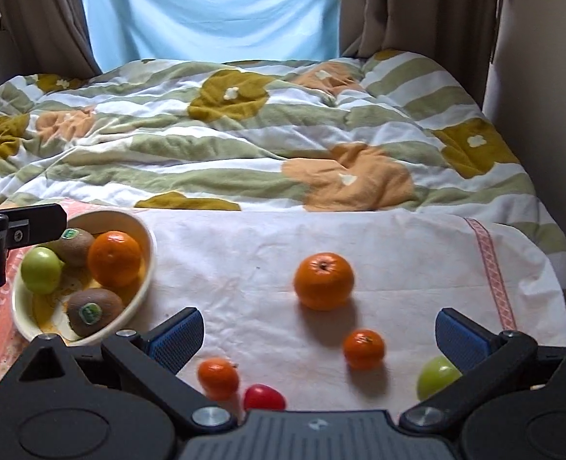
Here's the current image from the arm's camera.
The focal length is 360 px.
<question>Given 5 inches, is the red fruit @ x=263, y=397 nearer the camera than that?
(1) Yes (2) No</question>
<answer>(2)</answer>
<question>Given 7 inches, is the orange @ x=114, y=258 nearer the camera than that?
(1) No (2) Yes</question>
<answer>(1)</answer>
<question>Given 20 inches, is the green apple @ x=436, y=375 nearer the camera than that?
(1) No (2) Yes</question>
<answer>(2)</answer>
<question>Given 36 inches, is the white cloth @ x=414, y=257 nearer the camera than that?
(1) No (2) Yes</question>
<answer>(2)</answer>
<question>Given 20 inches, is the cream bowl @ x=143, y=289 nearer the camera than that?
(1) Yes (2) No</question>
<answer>(1)</answer>
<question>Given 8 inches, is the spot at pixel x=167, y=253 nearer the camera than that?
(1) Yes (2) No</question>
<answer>(2)</answer>
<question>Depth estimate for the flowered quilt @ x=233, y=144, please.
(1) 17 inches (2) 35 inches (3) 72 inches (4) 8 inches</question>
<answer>(2)</answer>
